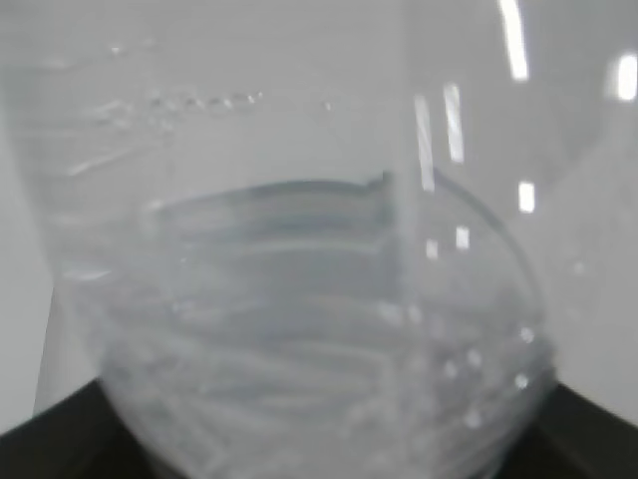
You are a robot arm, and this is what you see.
What distance separates pixel (24, 284) from the camera? (Unit: meters)
0.410 metres

Tell me how far into the scene pixel (31, 354) sits, measured from the camera. (Unit: meters)
0.405 metres

Please estimate how far pixel (18, 259) lies from pixel (39, 299). (Unit: meters)
0.041 metres

How far does the camera sit from pixel (18, 259)? (Unit: meters)
0.407 metres

Depth to pixel (39, 299), please. (Unit: meters)
0.425 metres

Give me the depth of pixel (36, 258). (Unit: meters)
0.424 metres

